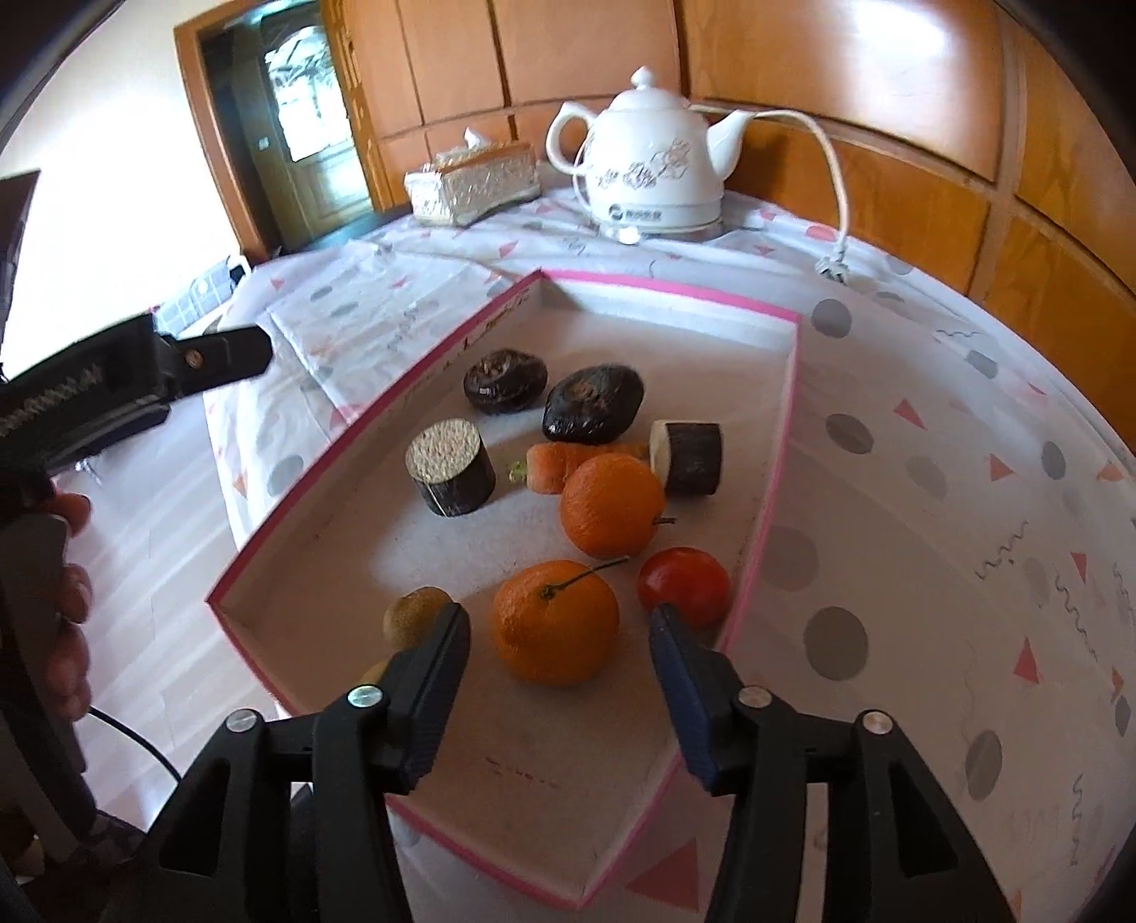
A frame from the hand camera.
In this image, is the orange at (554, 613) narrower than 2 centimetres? No
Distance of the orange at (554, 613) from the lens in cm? 12.2
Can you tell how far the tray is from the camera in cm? 11.6
